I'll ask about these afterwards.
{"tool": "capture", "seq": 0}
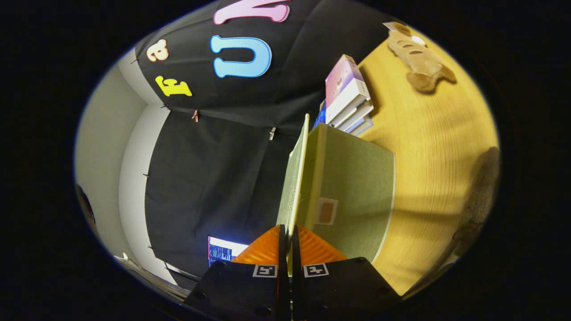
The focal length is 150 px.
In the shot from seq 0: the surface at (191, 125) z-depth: 112.9 cm
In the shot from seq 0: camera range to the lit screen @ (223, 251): 81.5 cm
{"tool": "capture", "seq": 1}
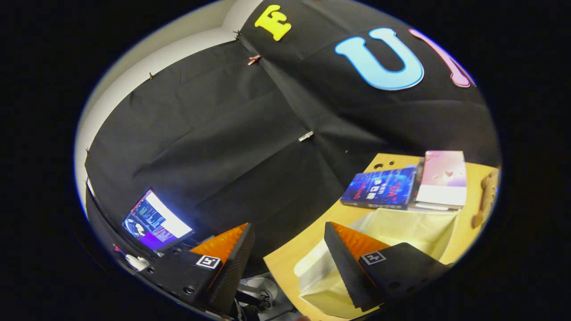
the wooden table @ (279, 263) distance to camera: 41.5 cm
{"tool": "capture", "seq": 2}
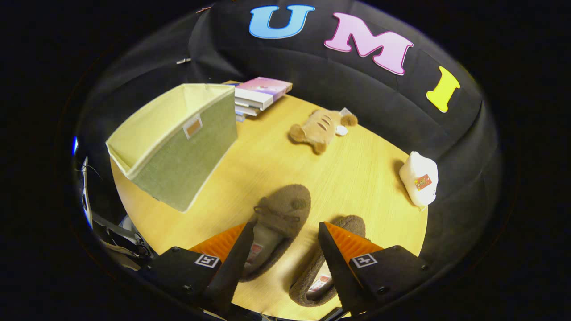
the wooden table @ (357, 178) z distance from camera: 36.3 cm
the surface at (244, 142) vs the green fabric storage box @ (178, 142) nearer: the green fabric storage box @ (178, 142)
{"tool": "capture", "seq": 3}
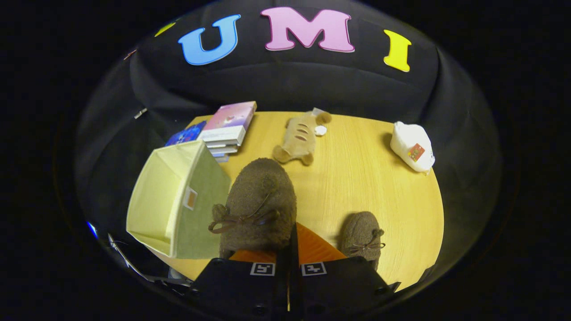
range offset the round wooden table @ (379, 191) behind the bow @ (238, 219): 22.8 cm
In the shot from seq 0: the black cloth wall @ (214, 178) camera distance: 102.9 cm
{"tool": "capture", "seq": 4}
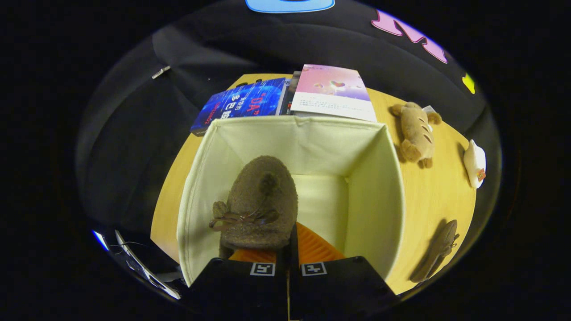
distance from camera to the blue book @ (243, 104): 31.4 cm
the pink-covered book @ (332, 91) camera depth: 25.5 cm
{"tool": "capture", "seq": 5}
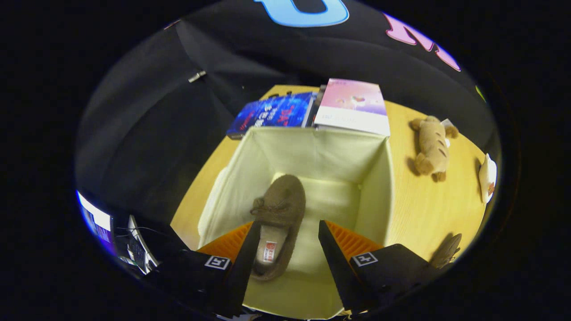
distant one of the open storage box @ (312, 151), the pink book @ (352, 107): the pink book
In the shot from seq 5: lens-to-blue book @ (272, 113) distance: 39.0 cm
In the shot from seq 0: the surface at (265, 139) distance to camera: 112.8 cm
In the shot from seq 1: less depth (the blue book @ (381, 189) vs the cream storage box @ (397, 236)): the cream storage box
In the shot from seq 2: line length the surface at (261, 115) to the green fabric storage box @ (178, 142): 34.8 cm
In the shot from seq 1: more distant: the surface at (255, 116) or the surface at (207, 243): the surface at (255, 116)
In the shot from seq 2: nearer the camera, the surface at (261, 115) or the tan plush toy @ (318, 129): the tan plush toy @ (318, 129)
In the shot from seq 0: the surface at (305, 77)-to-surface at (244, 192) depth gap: 42.1 cm
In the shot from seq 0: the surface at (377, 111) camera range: 29.3 cm
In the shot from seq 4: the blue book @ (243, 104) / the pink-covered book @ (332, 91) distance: 20.9 cm
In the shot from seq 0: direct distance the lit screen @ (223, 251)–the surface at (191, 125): 129.7 cm
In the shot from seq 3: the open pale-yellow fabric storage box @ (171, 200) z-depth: 32.8 cm
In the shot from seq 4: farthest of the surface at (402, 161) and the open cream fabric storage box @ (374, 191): the surface at (402, 161)
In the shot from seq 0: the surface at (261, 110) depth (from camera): 102.1 cm
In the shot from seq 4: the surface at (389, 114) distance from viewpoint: 33.5 cm
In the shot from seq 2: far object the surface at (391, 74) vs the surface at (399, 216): the surface at (391, 74)
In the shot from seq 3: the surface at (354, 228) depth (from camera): 22.9 cm
